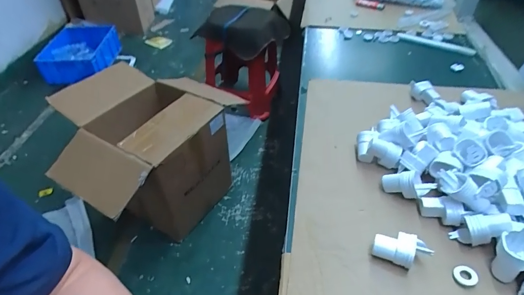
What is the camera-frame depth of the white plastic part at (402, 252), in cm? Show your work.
Opposite edges: (377, 234), (431, 254)
True size parallel to the image plane: about 6.5 cm
Apparent size = sqrt((431 - 377)^2 + (254 - 234)^2) = 58 px
Focal length: about 330 px
Distance from the camera = focal length * true size / apparent size = 330 * 6.5 / 58 = 37.0 cm
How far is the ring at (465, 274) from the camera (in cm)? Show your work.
Opposite edges: (452, 276), (478, 276)
True size parallel to the image plane: about 2.8 cm
Apparent size = 478 - 452 = 26 px
Distance from the camera = focal length * true size / apparent size = 330 * 2.8 / 26 = 35.5 cm
